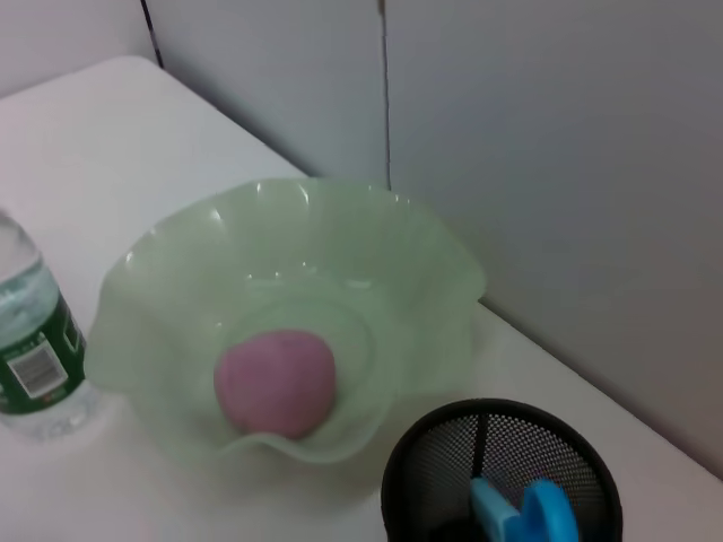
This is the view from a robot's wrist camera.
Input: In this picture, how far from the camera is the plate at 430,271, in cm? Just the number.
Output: 41.8
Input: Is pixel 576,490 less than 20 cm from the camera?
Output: no
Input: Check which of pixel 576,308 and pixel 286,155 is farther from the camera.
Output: pixel 286,155
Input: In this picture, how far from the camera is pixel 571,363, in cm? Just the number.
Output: 40.7
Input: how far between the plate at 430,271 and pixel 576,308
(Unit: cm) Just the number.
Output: 8.9
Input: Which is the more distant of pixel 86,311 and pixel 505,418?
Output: pixel 86,311
